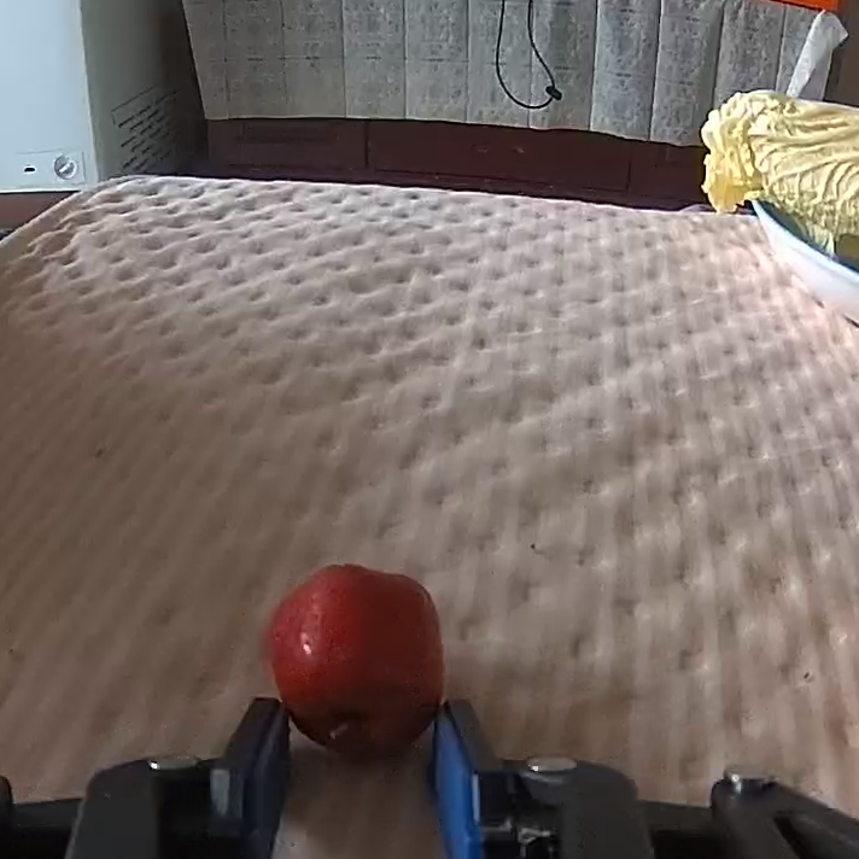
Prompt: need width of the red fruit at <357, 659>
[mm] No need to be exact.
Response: Roughly 30 mm.

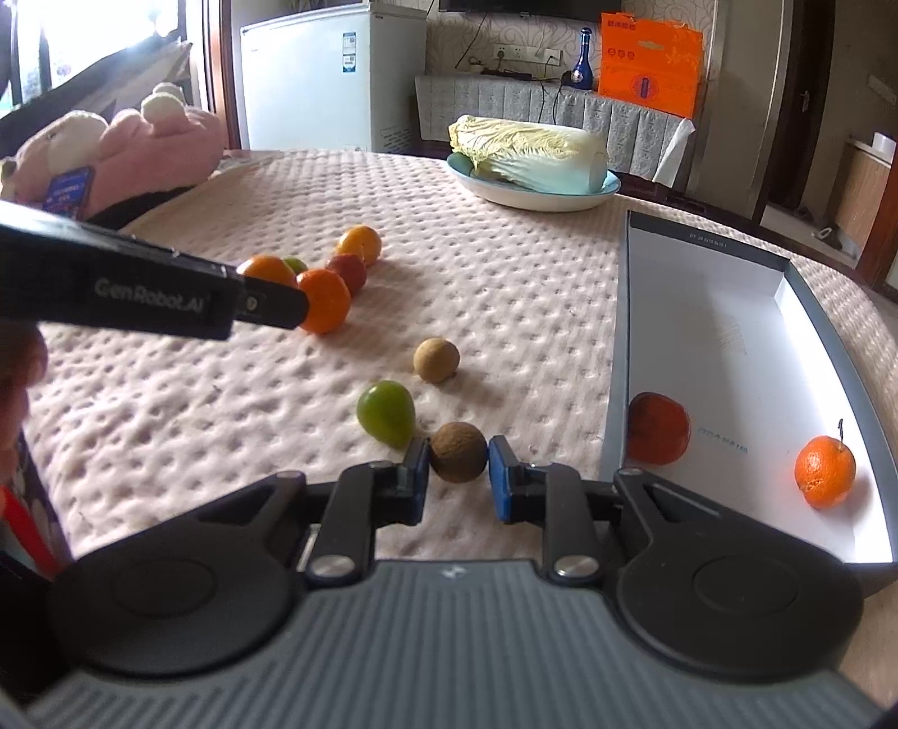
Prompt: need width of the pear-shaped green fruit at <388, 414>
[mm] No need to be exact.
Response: Roughly 29 mm.

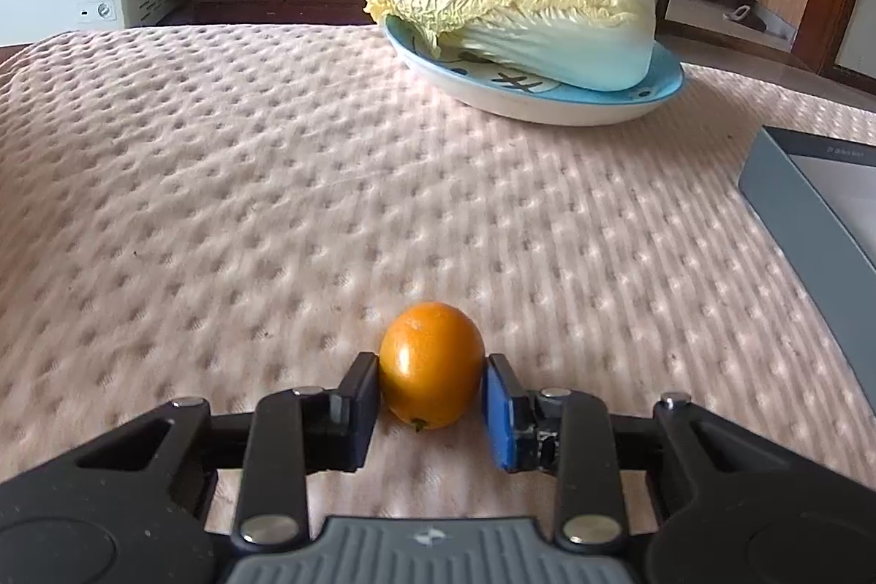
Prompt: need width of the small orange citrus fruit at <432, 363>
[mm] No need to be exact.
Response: Roughly 28 mm.

